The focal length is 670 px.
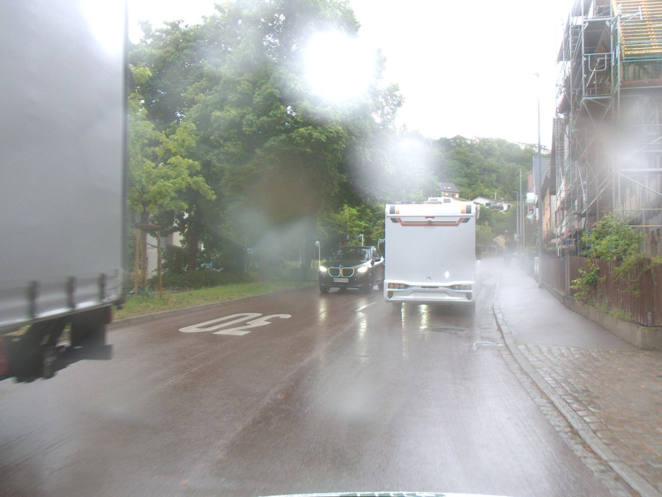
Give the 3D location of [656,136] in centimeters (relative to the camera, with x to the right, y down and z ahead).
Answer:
(932, -305, 1877)

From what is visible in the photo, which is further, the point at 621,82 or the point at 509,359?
the point at 621,82

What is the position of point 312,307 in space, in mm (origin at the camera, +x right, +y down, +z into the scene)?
(-495, 1515, 18221)

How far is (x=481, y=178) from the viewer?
50.8 ft

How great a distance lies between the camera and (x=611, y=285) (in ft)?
40.3

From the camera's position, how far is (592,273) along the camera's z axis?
44.2 feet

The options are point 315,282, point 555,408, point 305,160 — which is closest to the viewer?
point 555,408

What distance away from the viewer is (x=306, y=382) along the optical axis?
25.7 feet

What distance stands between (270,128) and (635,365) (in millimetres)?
19333

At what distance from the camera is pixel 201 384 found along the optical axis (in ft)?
24.9

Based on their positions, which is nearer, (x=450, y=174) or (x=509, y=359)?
(x=509, y=359)

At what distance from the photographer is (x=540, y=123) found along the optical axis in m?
26.0

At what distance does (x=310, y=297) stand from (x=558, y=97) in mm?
13182

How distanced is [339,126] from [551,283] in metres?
9.50

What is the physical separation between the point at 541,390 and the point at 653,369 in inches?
78.8

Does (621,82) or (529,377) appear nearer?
(529,377)

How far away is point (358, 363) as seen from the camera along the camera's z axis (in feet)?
30.5

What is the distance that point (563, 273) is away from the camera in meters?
19.1

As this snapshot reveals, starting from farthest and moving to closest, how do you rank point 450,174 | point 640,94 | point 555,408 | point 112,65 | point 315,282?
point 315,282 > point 640,94 > point 450,174 > point 555,408 > point 112,65

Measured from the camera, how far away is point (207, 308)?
16.8m

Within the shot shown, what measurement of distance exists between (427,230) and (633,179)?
6522 mm

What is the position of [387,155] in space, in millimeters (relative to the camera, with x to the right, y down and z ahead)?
(2640, -4194, 31424)

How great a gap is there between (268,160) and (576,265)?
11545mm
